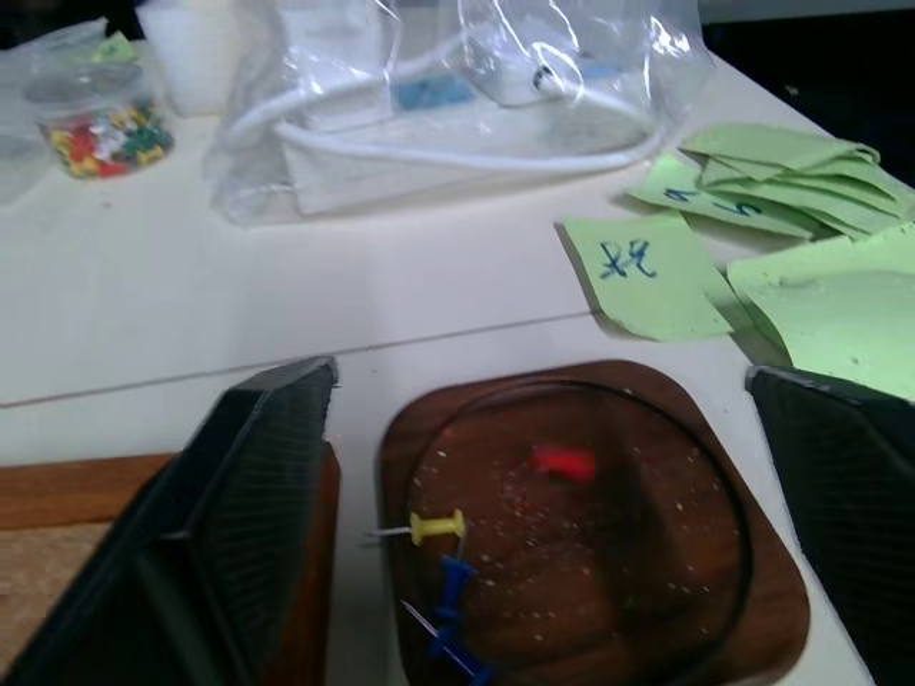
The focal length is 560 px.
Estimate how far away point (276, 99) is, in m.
0.225
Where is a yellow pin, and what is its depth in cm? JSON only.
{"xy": [436, 529], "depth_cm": 13.9}
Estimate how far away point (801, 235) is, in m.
0.229
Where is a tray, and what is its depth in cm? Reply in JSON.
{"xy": [674, 629], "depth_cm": 12.2}
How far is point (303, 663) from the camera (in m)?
0.118
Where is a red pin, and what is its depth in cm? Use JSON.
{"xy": [564, 459], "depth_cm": 15.3}
